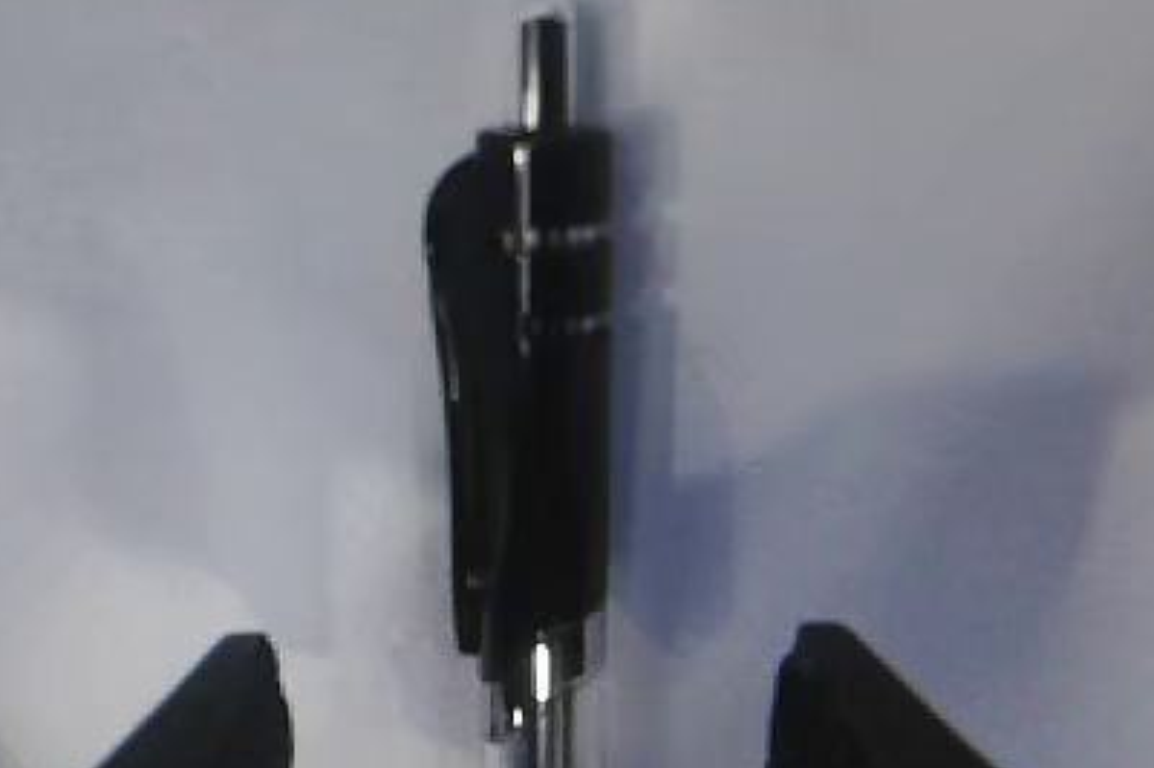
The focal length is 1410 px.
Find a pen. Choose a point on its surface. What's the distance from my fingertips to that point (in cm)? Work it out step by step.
Where the fingertips would meet: at (524, 671), depth ~ 12.1 cm
Pen: at (538, 599), depth ~ 12.4 cm
Ahead = object depth - fingertip depth = 12.4 - 12.1 = 0.3 cm
Right of the fingertips ~ 0.1 cm
Down from the fingertips ~ -0.6 cm
Straight-line distance = sqrt(ahead**2 + right**2 + down**2) = sqrt(0.3**2 + 0.1**2 + (-0.6)**2) = 0.7 cm
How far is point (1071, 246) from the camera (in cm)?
12.1
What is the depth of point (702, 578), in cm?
13.2
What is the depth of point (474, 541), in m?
0.124
